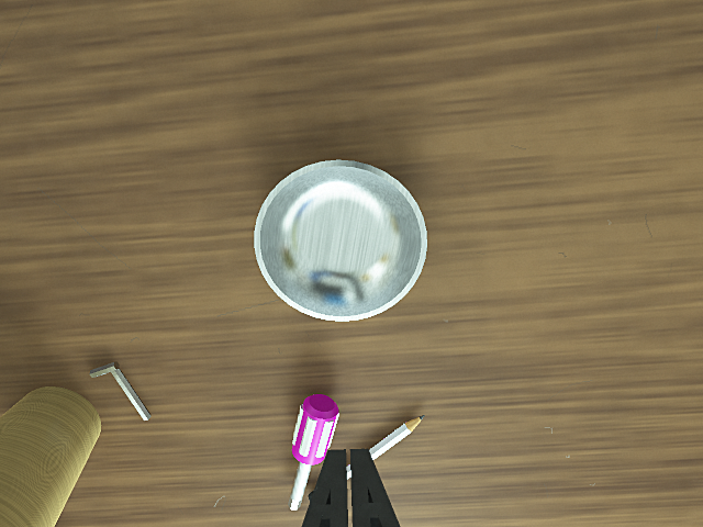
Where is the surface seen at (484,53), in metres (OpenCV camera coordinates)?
(0.064, -0.101, 0.247)

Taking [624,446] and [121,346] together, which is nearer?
[121,346]

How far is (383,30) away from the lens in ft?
0.80

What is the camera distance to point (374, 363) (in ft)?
1.05

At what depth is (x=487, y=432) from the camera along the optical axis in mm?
339

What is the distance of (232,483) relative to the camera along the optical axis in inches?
14.26

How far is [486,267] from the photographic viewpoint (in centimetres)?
29.2

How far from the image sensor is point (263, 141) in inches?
10.46

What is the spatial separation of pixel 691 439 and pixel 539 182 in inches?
8.27

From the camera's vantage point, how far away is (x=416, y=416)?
1.100 ft

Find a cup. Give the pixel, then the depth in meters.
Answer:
(9, 468), 0.265 meters

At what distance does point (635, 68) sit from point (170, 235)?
9.95 inches

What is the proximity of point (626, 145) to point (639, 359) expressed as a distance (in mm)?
133

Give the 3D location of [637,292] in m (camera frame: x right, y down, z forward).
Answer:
(0.163, 0.017, 0.297)

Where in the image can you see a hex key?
(124,385)

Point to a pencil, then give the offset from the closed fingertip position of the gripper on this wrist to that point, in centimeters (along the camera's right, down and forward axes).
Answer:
(388, 441), offset (2.5, 6.8, 21.4)

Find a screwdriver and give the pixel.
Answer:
(311, 439)

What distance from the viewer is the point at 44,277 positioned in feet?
0.98

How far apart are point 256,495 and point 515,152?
28.8 cm

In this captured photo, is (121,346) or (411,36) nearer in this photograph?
(411,36)

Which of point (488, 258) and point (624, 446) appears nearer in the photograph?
point (488, 258)

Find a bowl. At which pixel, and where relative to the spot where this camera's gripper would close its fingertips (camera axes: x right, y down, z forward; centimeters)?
(341,240), offset (-0.5, -6.0, 16.1)
